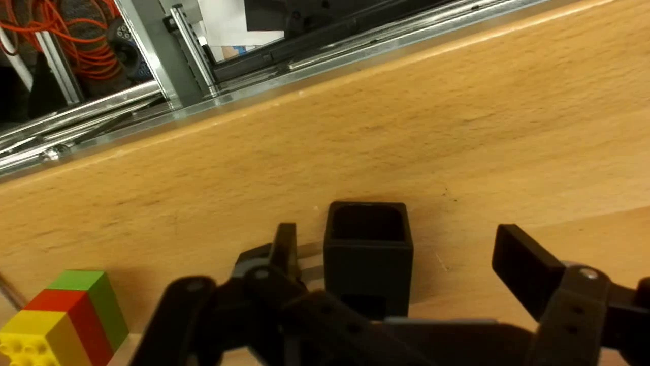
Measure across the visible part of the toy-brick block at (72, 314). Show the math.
Actual span ≈ 6.0 cm
Edge pixels: (43, 290), (109, 345)
Span in pixels = √((109 - 43)² + (345 - 290)²) = 86 px
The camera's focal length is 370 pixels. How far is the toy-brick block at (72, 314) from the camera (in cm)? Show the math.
Depth = focal length · actual span / span in pixels = 370 · 6.0 / 86 = 25.8 cm
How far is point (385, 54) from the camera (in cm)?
21.0
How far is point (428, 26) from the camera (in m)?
0.252
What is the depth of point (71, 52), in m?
1.127
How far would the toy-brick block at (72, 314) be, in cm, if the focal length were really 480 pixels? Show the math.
Depth = focal length · actual span / span in pixels = 480 · 6.0 / 86 = 33.5 cm
